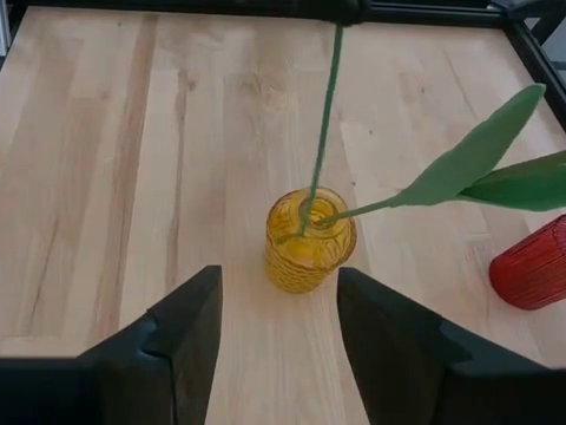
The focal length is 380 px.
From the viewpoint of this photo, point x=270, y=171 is 42.4 centimeters away.
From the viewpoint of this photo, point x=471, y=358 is 6.2 centimeters away.
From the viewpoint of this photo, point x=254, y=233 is 38.2 centimeters away.
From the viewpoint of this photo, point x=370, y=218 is 41.2 centimeters away.
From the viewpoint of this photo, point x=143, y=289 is 33.4 centimeters away.
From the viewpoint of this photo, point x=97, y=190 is 37.8 centimeters away.
